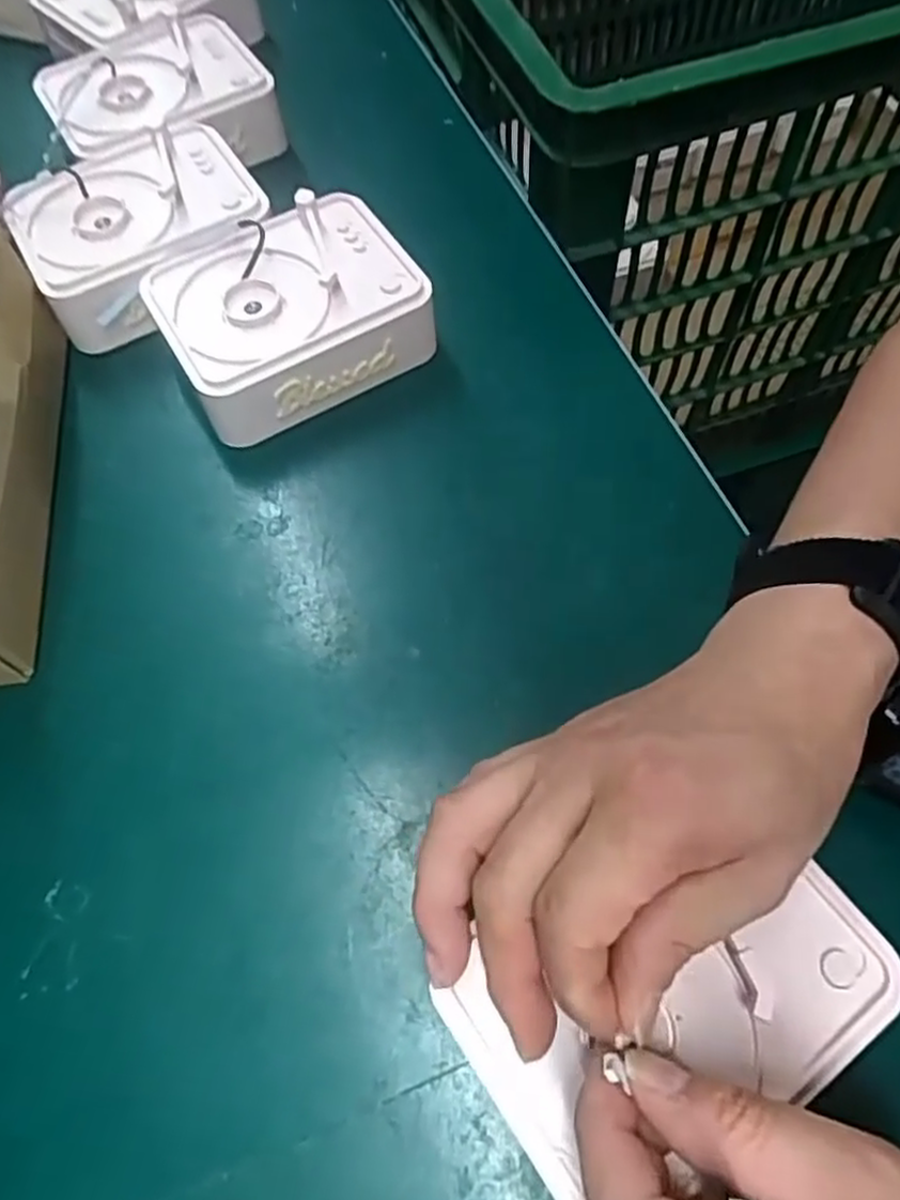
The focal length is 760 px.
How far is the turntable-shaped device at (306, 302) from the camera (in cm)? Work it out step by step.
Edges: (188, 381), (413, 259)
True size ≈ 13.3 cm
Apparent size = √((413 − 188)² + (381 − 259)²) = 256 px
Distance = focal length × true size ÷ apparent size = 760 × 13.3 ÷ 256 = 39.5 cm
